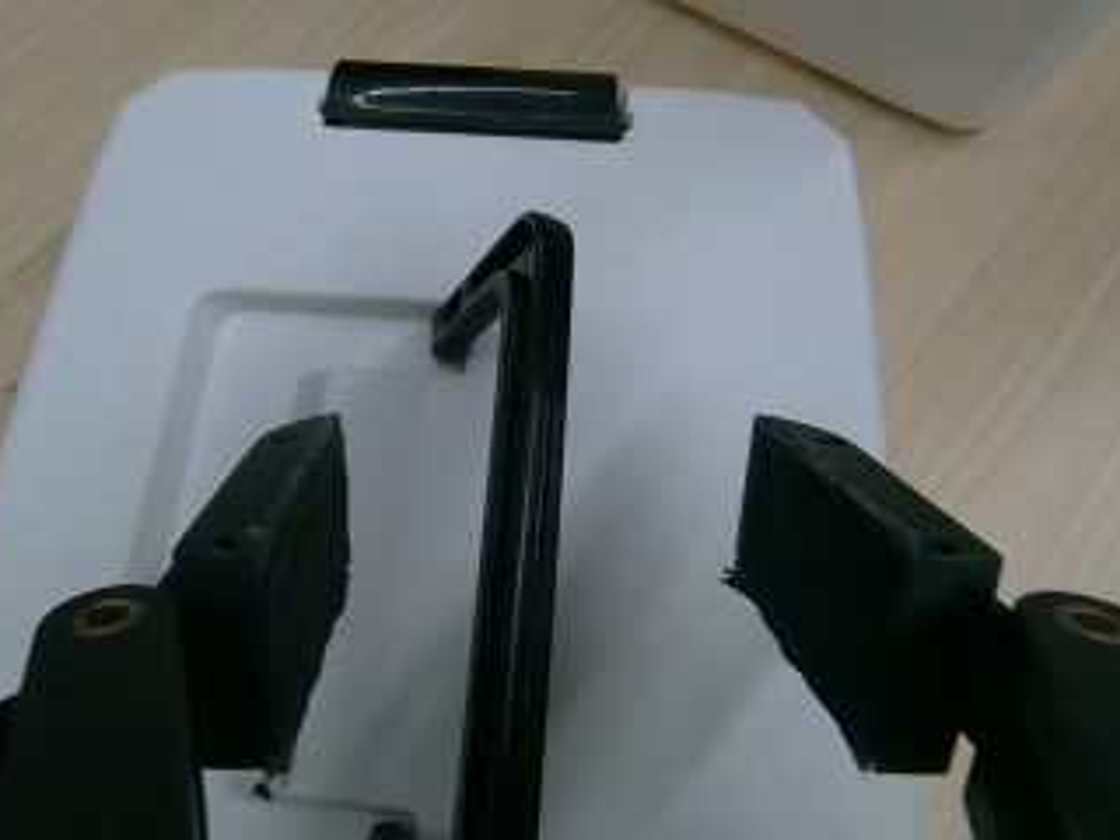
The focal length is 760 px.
what length is the black latch at 474,96
A) 3 centimeters
B) 2 centimeters
C) 7 centimeters
D) 1 centimeter
C
Which of the thin black handle at 523,435 and the bin at 925,43 is at the front, depth-wise?
A) the thin black handle
B) the bin
A
